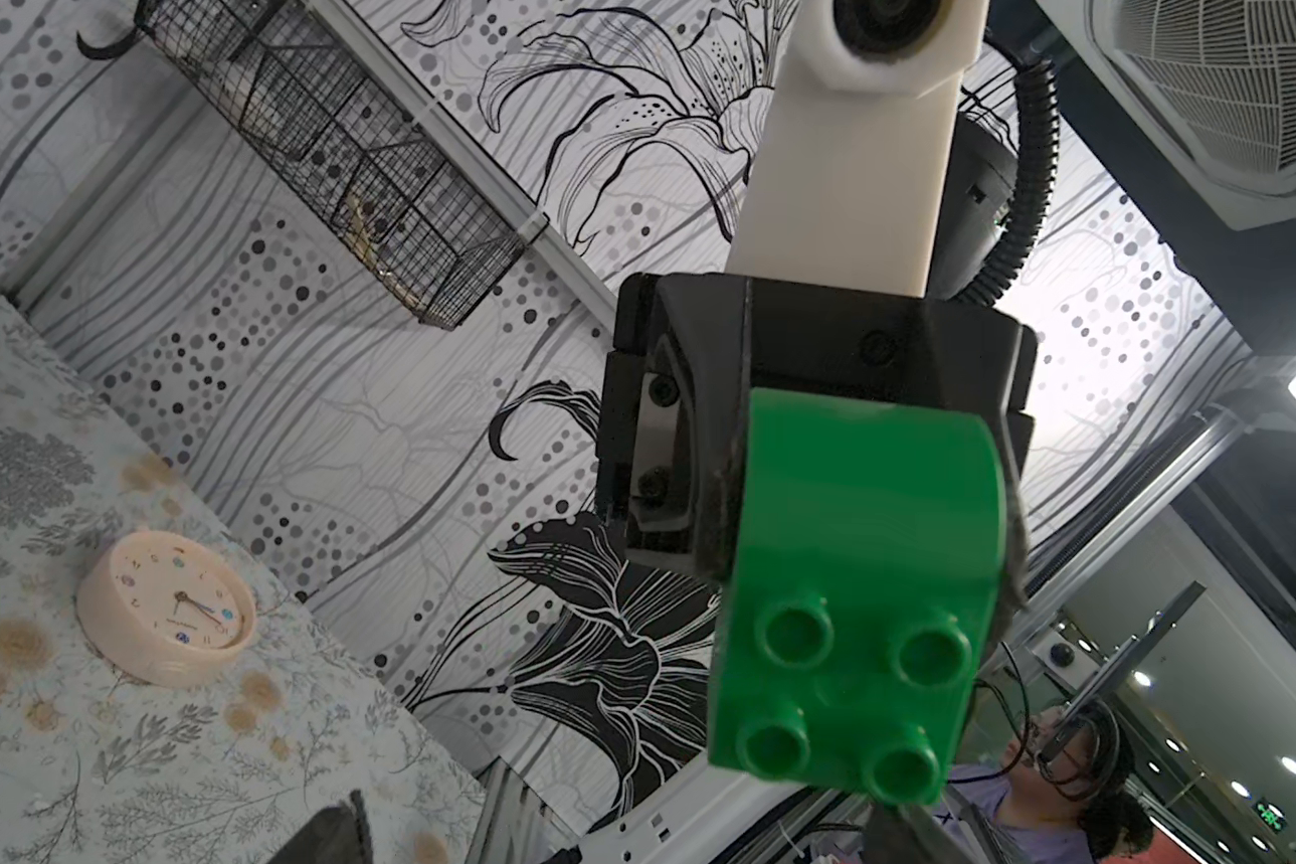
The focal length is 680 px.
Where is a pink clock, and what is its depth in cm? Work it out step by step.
Location: (168, 610)
Edge pixels: (130, 675), (203, 546)
Size in the image = sqrt((203 - 130)^2 + (675 - 546)^2) = 148 px
Real size ≈ 13.0 cm
Depth = focal length * real size / size in the image = 680 * 13.0 / 148 = 59.7 cm
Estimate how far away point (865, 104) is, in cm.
15.4
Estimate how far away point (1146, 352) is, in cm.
85.7
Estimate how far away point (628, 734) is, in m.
0.884
